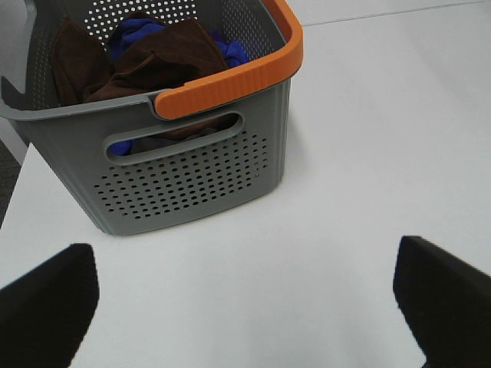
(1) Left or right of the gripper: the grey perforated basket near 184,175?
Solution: left
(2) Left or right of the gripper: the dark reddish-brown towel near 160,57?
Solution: left
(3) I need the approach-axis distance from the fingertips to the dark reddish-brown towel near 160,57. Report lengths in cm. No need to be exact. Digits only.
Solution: 37
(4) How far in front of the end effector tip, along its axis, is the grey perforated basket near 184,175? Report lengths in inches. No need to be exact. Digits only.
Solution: 9
